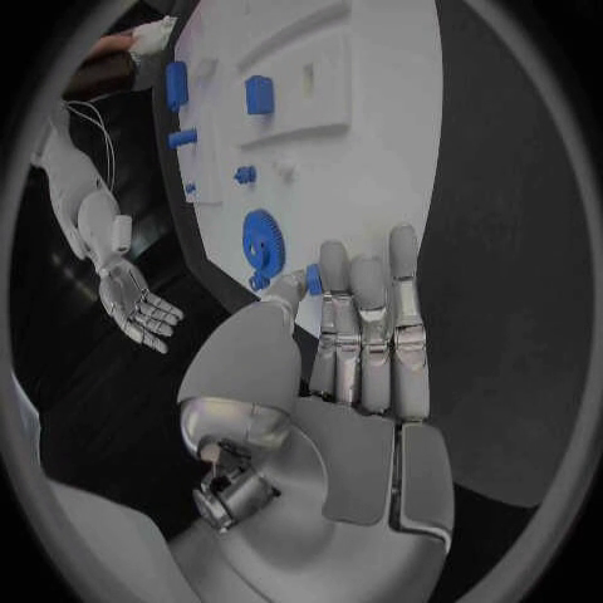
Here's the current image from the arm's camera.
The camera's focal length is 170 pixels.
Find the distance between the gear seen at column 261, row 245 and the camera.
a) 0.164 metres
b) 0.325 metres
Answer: a
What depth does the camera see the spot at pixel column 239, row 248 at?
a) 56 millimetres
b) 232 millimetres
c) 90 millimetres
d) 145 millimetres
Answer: b
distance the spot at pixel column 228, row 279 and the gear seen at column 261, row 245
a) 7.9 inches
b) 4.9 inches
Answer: a
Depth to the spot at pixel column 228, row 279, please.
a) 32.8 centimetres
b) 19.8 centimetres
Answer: a
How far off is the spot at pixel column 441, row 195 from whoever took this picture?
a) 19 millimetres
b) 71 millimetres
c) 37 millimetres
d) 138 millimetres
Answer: b
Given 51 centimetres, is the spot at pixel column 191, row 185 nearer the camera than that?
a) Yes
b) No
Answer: a
